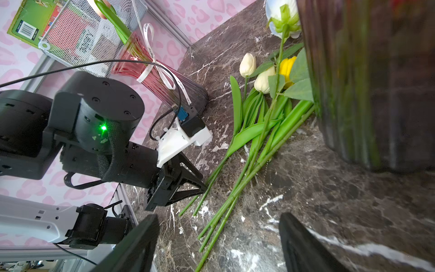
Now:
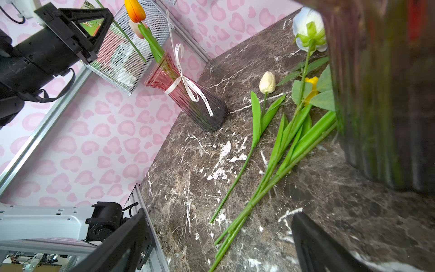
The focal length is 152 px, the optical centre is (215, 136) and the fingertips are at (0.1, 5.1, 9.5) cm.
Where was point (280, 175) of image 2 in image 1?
[261, 163]
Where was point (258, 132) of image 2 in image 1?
[239, 118]
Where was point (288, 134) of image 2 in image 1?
[268, 119]
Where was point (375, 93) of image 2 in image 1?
[352, 71]
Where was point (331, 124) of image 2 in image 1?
[310, 106]
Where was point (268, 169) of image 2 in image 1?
[250, 157]
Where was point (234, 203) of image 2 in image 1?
[216, 194]
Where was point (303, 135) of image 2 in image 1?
[284, 120]
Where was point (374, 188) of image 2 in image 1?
[352, 170]
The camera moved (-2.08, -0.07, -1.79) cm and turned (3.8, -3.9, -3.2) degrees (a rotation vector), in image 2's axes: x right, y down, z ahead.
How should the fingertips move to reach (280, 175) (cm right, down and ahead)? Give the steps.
Same point in image 1: (261, 163)
Lens distortion: small
With the camera's turn undone = (261, 163) rotated by (-3.8, 3.9, 3.2) degrees = (271, 177)
Shift in x = 271 − 280 = -9 px, too small to triangulate
Depth by eye ≈ 22.6 cm
Right of the camera ≈ 9.5 cm
Down from the camera ≈ 5.4 cm
Offset = (right, down, depth) − fingertips = (9.5, 5.4, 22.6) − (0.1, 5.1, 9.5) = (9.4, 0.3, 13.1) cm
Between the fingers? no
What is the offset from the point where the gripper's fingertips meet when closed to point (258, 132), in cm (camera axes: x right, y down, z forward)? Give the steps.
Same point in image 1: (239, 118)
Lens distortion: small
With the camera's turn undone = (239, 118) rotated by (-3.8, 3.9, 3.2) degrees = (250, 130)
Shift in x = 250 − 258 = -8 px, too small to triangulate
Depth by eye ≈ 30.5 cm
Right of the camera = (x − centre x) × depth ÷ focal length = (258 − 215) × 30.5 ÷ 152 = 8.6 cm
Down from the camera = (y − centre y) × depth ÷ focal length = (132 − 136) × 30.5 ÷ 152 = -0.8 cm
Offset = (right, down, depth) − fingertips = (8.6, -0.8, 30.5) − (0.1, 5.1, 9.5) = (8.5, -5.9, 21.0) cm
Between the fingers? no
